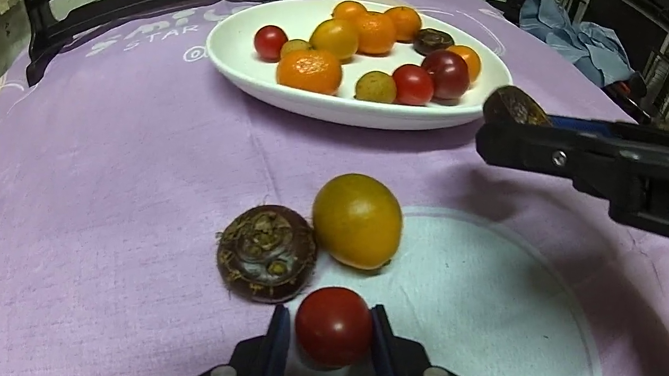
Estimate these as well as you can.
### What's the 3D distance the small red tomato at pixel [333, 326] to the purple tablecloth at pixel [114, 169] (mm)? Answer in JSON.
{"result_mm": 157}

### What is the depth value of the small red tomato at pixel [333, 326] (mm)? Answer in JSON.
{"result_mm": 102}

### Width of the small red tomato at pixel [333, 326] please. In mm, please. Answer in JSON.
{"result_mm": 26}

